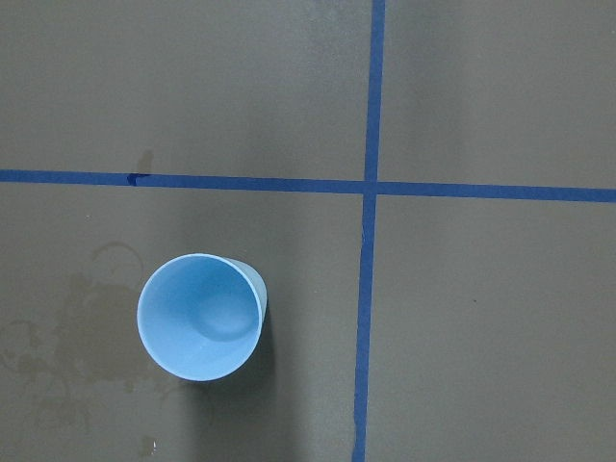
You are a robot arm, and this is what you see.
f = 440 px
estimated depth of the surface at <472, 197> (mm):
337
sensor-to-surface at <168, 21> distance (mm):
351
the surface at <123, 46> camera distance (mm):
354
range the surface at <168, 21> to the surface at <323, 163> (mm):
167
the surface at <120, 67> z-depth (mm):
354
